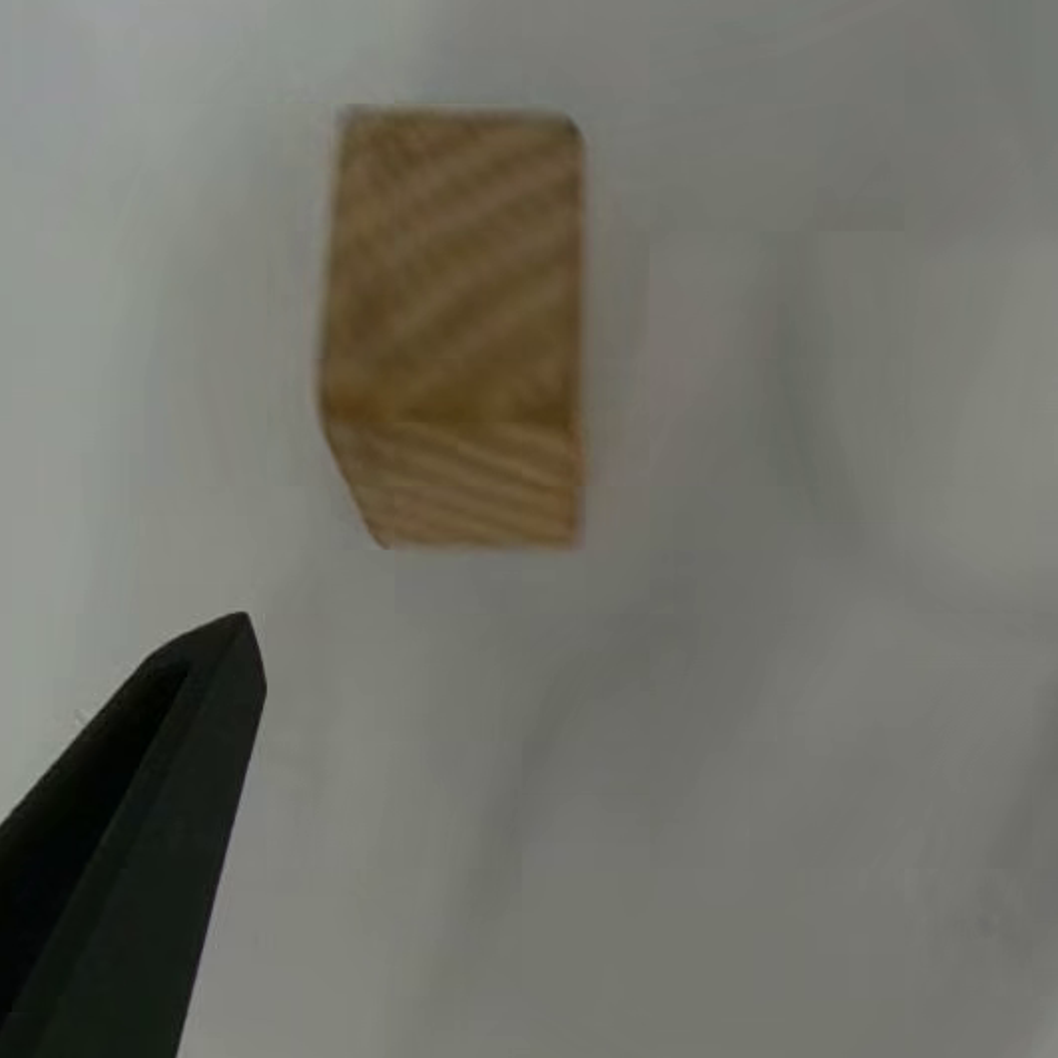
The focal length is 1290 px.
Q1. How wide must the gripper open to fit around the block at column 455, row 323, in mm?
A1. Close to 26 millimetres.

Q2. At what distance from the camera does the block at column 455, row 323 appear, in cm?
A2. About 12.9 centimetres from the camera.

